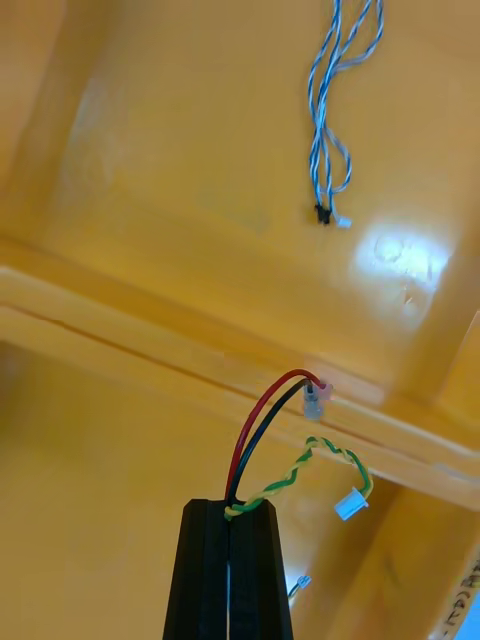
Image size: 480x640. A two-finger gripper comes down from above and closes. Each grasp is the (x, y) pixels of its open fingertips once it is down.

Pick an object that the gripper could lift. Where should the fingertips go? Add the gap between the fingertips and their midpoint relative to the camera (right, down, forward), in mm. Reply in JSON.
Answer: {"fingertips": [[322, 476], [375, 491]], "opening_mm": 39, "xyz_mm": [79, 111, 264]}

